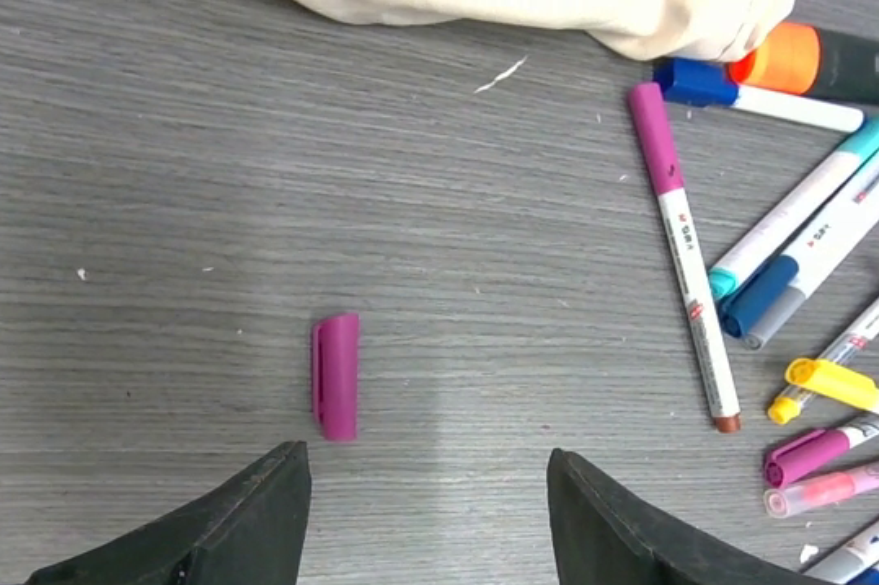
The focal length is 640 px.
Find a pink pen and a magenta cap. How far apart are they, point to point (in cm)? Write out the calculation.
Pink pen: pixel (829, 489), depth ~ 27.3 cm
Magenta cap: pixel (335, 334), depth ~ 20.6 cm
Gap in the image plane ~ 21.1 cm
Depth gap = 27.3 - 20.6 = 6.7 cm
Total distance = sqrt(gap in the image plane**2 + depth gap**2) = sqrt(21.1**2 + 6.7**2) = 22.1 cm
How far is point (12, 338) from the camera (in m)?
0.19
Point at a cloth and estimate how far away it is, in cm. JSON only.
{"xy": [713, 26], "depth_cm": 22.7}
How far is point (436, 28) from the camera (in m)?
0.23
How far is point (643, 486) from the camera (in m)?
0.26
